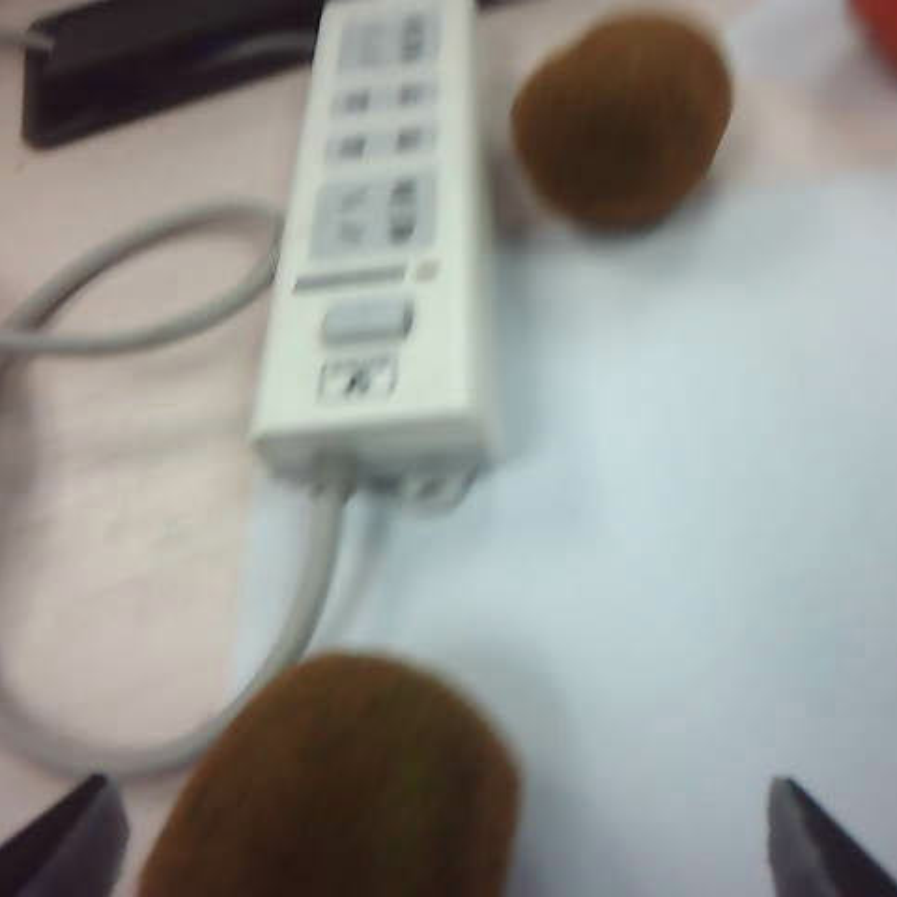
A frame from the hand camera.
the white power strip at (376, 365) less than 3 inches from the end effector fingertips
no
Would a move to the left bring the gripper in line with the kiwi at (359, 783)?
yes
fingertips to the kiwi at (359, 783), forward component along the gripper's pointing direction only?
The forward offset of the kiwi at (359, 783) from the gripper's fingertips along the gripper's pointing direction is 0.027 metres.
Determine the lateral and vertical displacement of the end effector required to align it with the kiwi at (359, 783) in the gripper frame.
To line the gripper up with the kiwi at (359, 783) in its own frame, it should move 0.017 metres left and 0.031 metres down.
